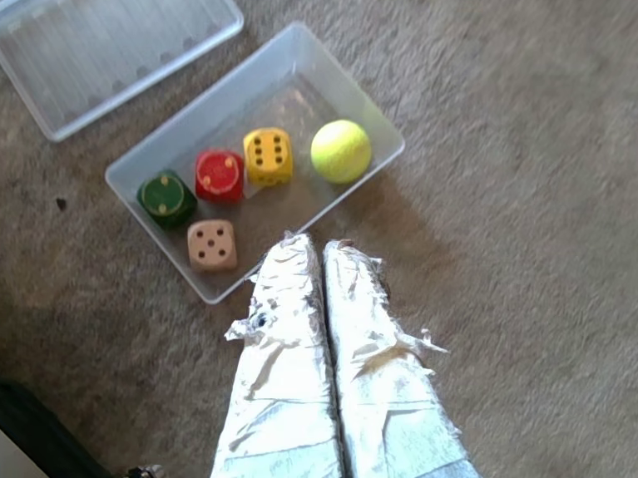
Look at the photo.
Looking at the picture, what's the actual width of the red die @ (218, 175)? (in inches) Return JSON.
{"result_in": 2.1}

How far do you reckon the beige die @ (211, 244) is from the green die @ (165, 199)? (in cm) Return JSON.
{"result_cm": 7.1}

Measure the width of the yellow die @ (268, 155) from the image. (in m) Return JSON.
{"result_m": 0.052}

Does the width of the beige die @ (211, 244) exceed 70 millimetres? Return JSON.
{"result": false}

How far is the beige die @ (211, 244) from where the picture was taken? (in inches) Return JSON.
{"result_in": 22.6}

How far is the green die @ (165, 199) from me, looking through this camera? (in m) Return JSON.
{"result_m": 0.575}

